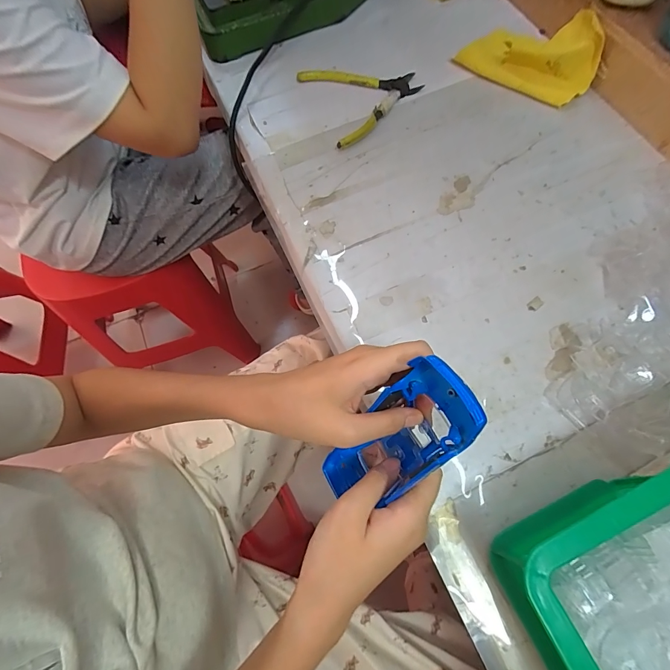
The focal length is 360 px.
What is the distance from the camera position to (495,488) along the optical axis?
11.56 inches

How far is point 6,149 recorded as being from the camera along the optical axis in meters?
0.419

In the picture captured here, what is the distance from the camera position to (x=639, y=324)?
0.332 m

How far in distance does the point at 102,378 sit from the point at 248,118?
0.349 m

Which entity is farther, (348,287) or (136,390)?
(348,287)

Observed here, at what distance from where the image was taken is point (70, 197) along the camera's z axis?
1.707 feet

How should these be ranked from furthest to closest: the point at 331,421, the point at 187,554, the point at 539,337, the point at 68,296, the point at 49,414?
1. the point at 68,296
2. the point at 187,554
3. the point at 539,337
4. the point at 49,414
5. the point at 331,421

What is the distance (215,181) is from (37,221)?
25.5cm

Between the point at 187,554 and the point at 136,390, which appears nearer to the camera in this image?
the point at 136,390

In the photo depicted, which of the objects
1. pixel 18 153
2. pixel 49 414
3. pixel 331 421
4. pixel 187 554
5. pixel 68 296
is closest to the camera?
pixel 331 421

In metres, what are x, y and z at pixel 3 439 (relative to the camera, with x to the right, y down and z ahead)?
(-0.240, 0.076, 0.263)

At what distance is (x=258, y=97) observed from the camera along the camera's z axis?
1.527 ft

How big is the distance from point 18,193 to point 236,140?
0.916 ft

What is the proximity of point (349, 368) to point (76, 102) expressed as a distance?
0.373m

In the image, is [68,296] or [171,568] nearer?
[171,568]

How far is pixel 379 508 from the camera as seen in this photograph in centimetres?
23.1

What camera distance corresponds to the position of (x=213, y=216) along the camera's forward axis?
2.022 feet

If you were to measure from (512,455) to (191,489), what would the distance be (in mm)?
373

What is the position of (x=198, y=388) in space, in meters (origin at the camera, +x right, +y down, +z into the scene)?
(-0.102, 0.040, 0.270)

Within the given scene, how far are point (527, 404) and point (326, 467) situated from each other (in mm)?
183

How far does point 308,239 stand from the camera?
0.384 meters

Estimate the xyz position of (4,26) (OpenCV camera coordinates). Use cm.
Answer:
(-27.0, -25.2, 29.7)

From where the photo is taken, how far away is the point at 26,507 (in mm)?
246
